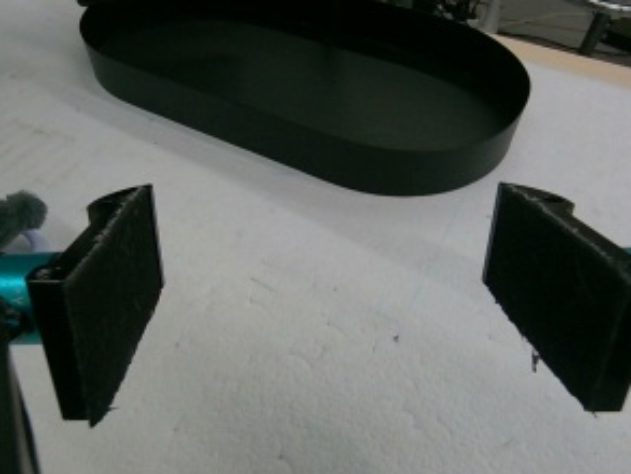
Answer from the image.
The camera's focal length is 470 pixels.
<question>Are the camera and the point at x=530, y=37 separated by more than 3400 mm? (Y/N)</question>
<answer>N</answer>
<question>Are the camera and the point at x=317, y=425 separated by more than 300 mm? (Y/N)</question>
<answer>N</answer>
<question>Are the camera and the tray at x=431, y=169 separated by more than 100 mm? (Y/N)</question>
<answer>Y</answer>
